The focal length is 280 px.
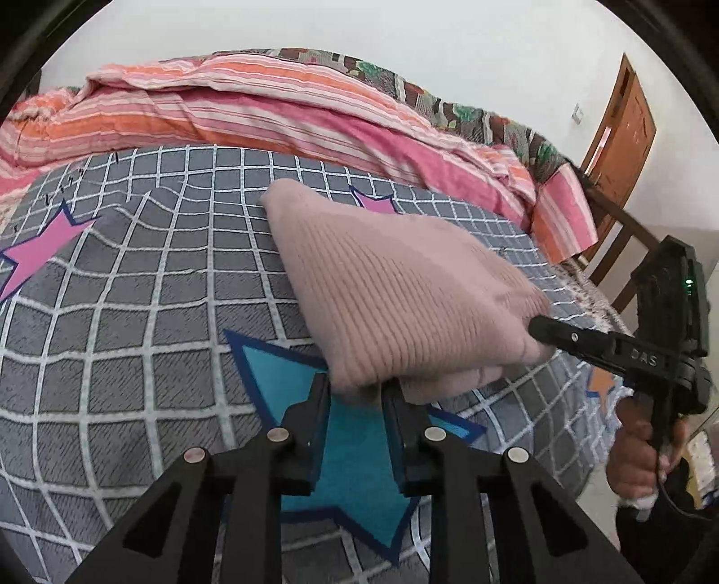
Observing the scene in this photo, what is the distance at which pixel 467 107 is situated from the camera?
557 millimetres

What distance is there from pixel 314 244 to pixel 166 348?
11.2 cm

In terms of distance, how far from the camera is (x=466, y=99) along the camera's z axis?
1.864 feet

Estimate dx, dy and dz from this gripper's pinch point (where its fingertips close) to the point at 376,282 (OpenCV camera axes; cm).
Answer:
(1.1, -5.0, 1.2)

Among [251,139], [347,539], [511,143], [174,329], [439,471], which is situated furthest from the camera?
[511,143]

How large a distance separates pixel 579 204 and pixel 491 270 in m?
0.590

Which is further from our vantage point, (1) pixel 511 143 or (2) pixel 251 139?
(1) pixel 511 143

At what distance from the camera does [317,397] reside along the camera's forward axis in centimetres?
9.7

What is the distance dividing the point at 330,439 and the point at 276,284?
12.2cm

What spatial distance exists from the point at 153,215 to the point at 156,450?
0.232 meters

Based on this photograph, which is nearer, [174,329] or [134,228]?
[174,329]

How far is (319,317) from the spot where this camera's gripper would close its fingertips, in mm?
39

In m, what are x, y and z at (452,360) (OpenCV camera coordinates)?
(0.048, 0.024, 0.130)

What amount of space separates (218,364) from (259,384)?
27mm

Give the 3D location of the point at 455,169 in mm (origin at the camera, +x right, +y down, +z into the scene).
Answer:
(210, -302, 499)

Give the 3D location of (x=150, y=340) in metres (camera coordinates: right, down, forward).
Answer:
(-0.122, 0.017, 0.131)

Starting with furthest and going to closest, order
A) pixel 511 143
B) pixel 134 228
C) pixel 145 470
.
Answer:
pixel 511 143
pixel 134 228
pixel 145 470

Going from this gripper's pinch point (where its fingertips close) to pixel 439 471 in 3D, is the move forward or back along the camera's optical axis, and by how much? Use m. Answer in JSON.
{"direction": "back", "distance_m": 0.065}

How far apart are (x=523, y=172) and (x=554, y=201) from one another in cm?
11.5

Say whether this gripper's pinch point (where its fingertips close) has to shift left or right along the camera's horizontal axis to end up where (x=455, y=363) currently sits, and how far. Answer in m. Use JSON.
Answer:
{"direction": "right", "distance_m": 0.051}

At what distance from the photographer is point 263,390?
5.51 inches

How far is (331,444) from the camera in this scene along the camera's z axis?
5.22 inches

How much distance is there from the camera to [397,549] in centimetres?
11.5

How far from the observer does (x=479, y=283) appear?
0.618ft

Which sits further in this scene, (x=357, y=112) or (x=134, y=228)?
(x=357, y=112)

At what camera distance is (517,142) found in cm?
55.4

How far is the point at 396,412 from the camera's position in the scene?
9.0 centimetres
